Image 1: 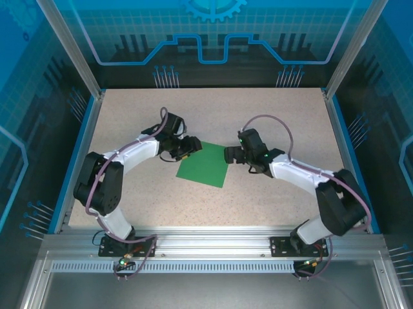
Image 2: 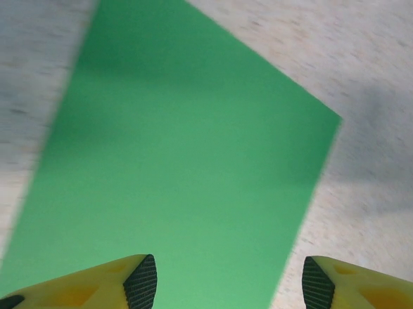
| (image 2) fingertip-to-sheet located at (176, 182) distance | 8 centimetres. |
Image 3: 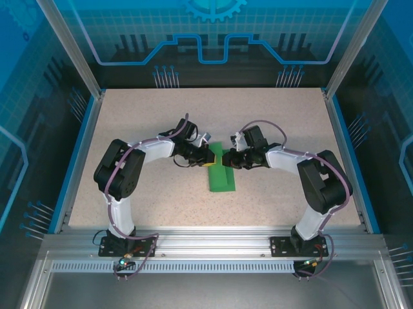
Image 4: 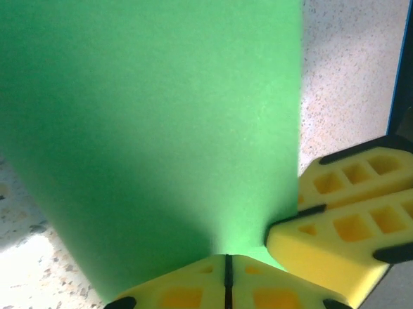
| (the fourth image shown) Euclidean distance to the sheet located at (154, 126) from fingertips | 5 centimetres. |
